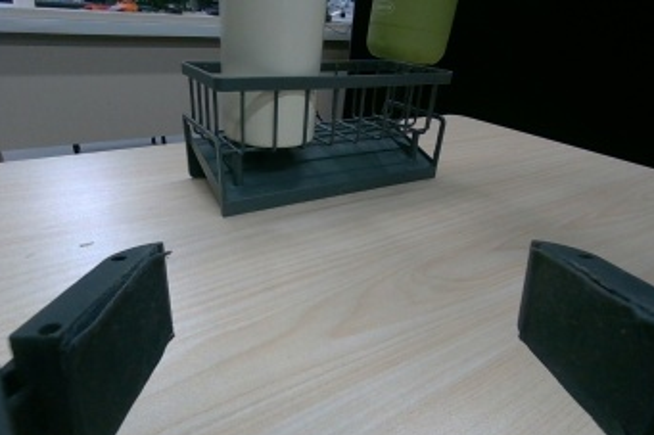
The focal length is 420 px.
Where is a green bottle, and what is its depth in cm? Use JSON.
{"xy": [409, 23], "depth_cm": 34.7}
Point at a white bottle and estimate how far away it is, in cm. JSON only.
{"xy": [271, 33], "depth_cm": 29.2}
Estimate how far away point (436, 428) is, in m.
0.17
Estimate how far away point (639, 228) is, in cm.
35.2
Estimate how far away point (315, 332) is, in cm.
21.6
